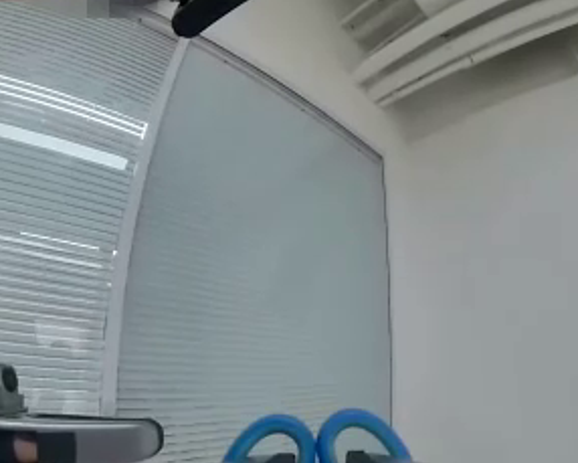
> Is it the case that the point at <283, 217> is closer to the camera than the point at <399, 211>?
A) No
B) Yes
B)
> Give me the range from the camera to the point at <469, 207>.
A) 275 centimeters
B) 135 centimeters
B)
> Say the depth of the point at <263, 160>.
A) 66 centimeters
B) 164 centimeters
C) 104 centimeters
C)
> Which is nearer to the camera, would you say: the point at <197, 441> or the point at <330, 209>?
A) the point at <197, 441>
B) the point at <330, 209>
A)
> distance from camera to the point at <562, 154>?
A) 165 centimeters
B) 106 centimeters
B)
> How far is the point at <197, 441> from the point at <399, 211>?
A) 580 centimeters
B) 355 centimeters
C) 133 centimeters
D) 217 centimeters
C)
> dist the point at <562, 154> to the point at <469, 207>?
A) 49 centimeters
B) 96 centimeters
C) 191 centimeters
A)
